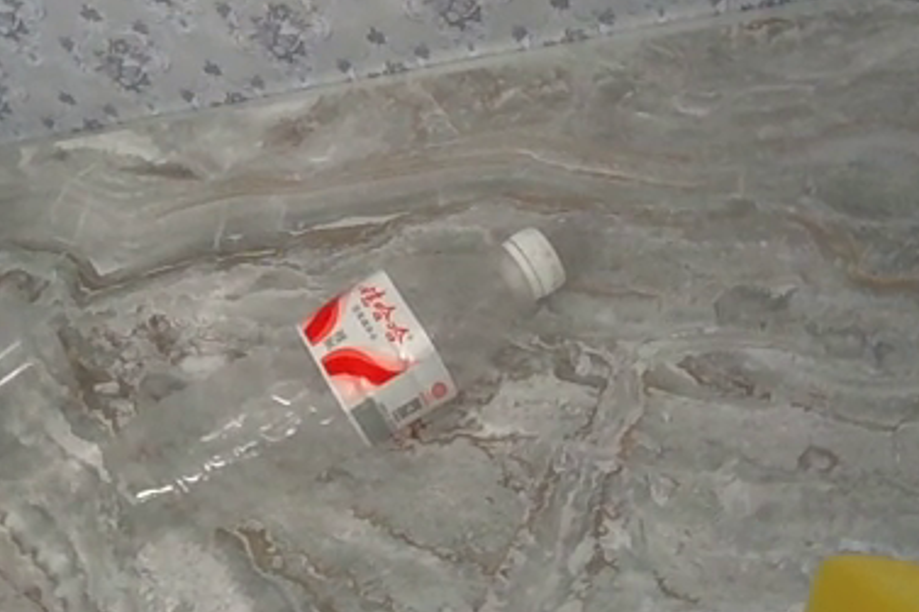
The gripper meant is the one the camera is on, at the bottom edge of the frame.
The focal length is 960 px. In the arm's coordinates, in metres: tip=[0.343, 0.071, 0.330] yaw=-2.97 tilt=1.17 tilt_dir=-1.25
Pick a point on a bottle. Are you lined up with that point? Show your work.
Bottle: at (388, 352)
Going straight down, the gripper lands: below the image
Gap right in the image ~ -0.057 m
Gap up in the image ~ 0.202 m
Image right, in the arm's axes = (cos(yaw), sin(yaw)) = (cos(-2.97), sin(-2.97)) = (-0.985, -0.171)
Image up, in the arm's axes = (-sin(yaw), cos(yaw)) = (0.171, -0.985)
Move = gap right * image right + gap up * image up = -0.057 * (-0.985, -0.171) + 0.202 * (0.171, -0.985) = (0.091, -0.189) m
Target = tip + move = (0.343, 0.071) + (0.091, -0.189) = (0.434, -0.118) m
Length of the move = sqrt(0.091**2 + (-0.189)**2) = 0.210 m
Lined up (within 0.02 m)? 0.210 >= 0.02, so no
